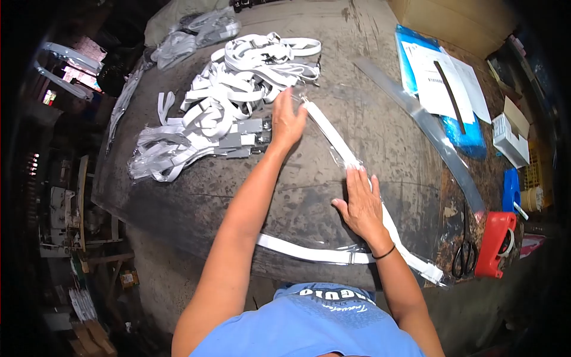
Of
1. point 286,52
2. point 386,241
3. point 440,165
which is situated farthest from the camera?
point 286,52

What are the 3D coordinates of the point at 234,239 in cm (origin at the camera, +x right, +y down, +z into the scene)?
(-9.3, 10.0, 29.8)

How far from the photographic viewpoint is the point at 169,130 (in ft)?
1.661

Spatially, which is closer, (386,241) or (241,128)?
(386,241)

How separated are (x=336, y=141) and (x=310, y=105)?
12.0 cm

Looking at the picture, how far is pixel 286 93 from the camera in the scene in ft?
1.359

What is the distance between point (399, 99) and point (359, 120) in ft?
0.511

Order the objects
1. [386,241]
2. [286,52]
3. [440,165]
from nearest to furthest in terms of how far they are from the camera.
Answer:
[386,241], [440,165], [286,52]

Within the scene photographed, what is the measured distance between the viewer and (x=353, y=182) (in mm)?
372

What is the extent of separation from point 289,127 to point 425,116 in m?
0.394

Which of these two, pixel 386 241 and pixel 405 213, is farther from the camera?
pixel 405 213

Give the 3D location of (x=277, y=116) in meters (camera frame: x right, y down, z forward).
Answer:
(-0.023, -0.153, 0.412)

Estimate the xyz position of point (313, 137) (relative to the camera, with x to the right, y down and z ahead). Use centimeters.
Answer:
(6.9, -11.6, 46.8)

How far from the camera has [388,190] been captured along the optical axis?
403 mm

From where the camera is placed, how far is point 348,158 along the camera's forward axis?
0.430 m

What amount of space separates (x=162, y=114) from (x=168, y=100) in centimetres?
6.6

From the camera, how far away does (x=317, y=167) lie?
45.2 centimetres

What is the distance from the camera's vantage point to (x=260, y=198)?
0.360m

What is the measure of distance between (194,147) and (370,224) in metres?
0.512

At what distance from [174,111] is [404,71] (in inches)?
34.35

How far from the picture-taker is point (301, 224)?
1.443 feet

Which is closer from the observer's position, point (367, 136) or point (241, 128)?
point (367, 136)

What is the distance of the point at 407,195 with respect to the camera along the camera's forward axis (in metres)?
0.388
